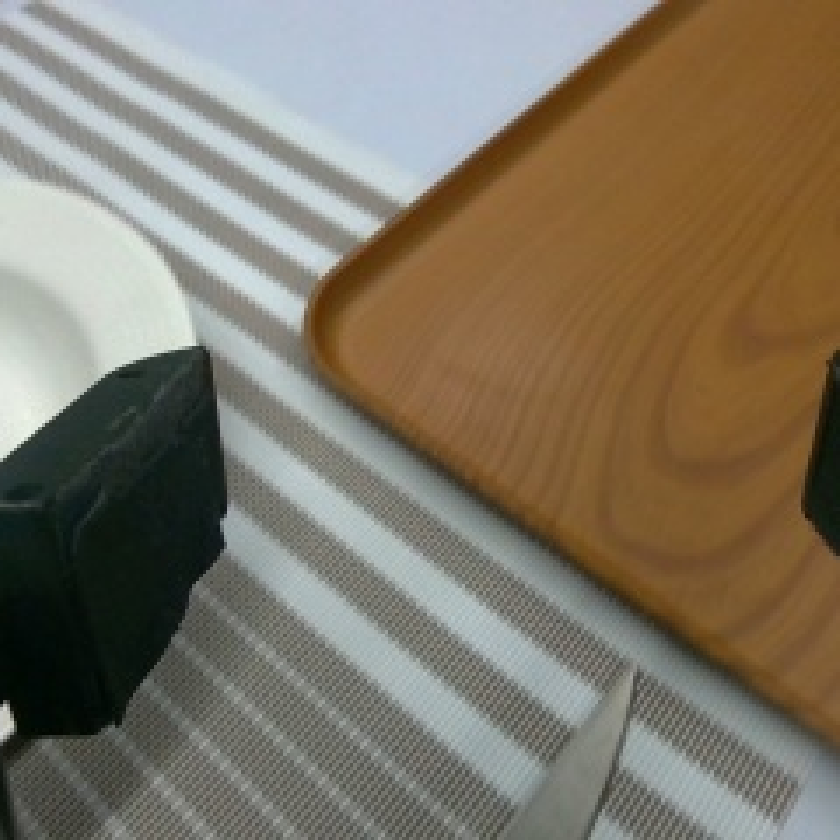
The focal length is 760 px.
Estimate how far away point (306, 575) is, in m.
0.210
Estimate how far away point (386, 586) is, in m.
0.207
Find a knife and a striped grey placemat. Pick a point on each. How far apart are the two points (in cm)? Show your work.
Knife: at (561, 792), depth ~ 17.7 cm
Striped grey placemat: at (397, 656), depth ~ 19.7 cm
Gap in the image plane ~ 4.8 cm
Depth gap = 19.7 - 17.7 = 2.0 cm
Distance = sqrt(gap in the image plane**2 + depth gap**2) = sqrt(4.8**2 + 2.0**2) = 5.2 cm
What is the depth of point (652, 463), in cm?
22.4
